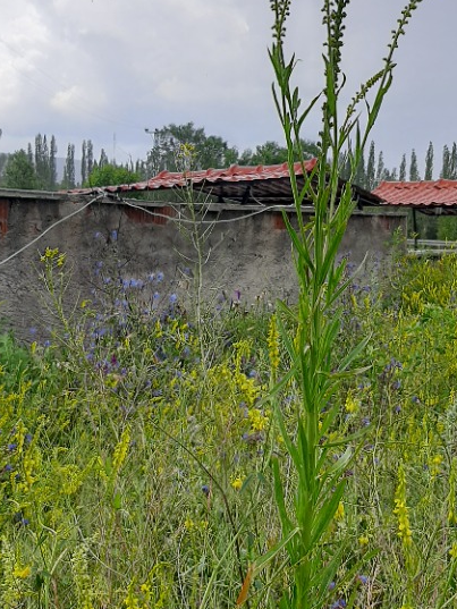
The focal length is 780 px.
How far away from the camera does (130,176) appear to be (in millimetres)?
55028

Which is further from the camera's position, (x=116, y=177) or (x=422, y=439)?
(x=116, y=177)

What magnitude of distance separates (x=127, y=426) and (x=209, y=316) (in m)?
1.26

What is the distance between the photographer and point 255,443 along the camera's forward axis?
2.47 m

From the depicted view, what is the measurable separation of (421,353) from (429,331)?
0.38m

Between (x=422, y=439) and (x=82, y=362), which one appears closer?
(x=422, y=439)

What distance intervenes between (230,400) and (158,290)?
3.19 meters

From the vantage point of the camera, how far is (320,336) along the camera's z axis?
1124 millimetres

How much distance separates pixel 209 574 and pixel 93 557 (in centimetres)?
35

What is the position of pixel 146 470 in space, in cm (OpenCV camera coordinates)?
(-29, 58, 273)

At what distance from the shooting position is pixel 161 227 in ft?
20.2

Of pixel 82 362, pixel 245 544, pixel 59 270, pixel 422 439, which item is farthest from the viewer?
pixel 59 270

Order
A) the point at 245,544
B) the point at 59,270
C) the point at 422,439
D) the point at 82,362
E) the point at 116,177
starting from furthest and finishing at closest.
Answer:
the point at 116,177 > the point at 59,270 > the point at 82,362 > the point at 422,439 > the point at 245,544

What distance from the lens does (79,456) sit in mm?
3216

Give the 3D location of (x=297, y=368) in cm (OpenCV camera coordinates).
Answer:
(10, 9, 116)

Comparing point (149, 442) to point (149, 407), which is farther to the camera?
point (149, 407)

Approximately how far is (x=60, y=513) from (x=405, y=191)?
1945 centimetres

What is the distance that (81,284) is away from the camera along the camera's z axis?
581 centimetres

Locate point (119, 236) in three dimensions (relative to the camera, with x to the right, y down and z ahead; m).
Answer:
(-0.81, -0.50, 5.97)

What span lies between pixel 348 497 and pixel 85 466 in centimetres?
100

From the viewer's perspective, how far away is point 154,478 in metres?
2.54

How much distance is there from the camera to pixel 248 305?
6676mm

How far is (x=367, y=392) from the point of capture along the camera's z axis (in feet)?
11.3
